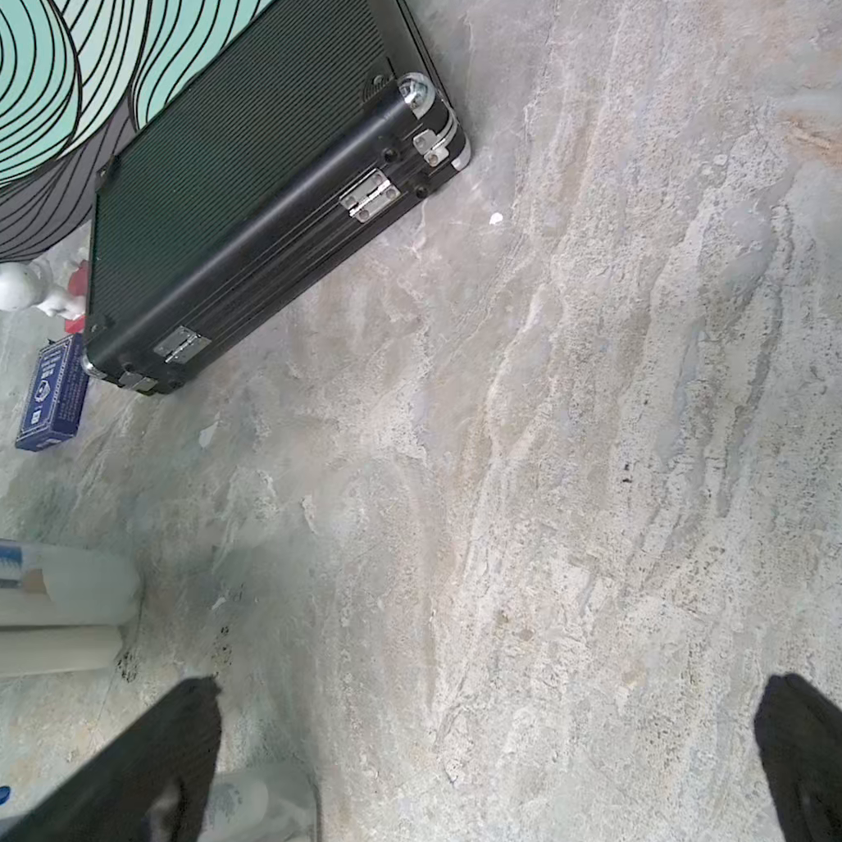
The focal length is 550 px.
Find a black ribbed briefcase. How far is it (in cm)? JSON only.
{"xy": [311, 136], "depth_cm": 33.5}
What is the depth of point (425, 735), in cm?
25.2
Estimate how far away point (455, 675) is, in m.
0.255
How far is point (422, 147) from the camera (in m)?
0.330
